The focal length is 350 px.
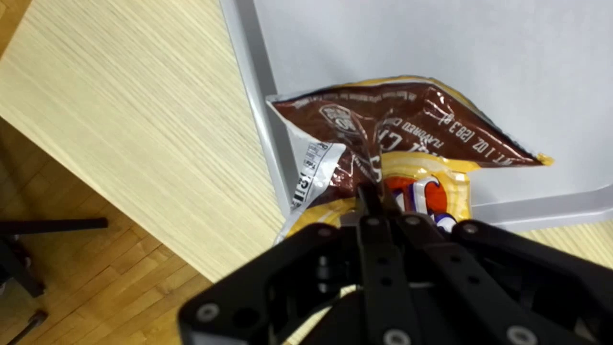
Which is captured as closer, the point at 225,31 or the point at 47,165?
the point at 225,31

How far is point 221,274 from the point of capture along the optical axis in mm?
364

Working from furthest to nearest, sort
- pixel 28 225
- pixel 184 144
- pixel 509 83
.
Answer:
1. pixel 28 225
2. pixel 184 144
3. pixel 509 83

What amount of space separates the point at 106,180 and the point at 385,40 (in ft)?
0.917

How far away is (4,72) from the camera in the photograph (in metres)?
0.298

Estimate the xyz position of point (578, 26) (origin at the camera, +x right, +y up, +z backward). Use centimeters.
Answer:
(18.2, 9.6, -23.6)

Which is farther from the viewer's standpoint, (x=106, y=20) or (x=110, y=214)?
(x=110, y=214)

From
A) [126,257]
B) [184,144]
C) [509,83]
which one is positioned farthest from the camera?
[126,257]

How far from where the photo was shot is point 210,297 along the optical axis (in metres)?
0.089

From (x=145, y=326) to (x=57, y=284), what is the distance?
15.58 inches

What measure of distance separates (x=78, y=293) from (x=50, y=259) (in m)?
0.184

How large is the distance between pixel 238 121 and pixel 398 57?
137 millimetres

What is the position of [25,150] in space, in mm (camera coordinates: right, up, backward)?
(-971, 61, -1195)

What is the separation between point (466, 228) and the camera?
120mm

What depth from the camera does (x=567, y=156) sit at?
27.3 centimetres

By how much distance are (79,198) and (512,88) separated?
140.3 centimetres

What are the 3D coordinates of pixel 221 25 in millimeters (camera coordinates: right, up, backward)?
(-67, 108, -264)

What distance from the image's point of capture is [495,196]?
0.960ft

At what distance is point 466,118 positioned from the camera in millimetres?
151

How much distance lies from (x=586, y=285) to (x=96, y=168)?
0.361 m

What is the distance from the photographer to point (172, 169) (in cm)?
31.9

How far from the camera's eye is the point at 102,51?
0.282 meters

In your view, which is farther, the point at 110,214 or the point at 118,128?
the point at 110,214
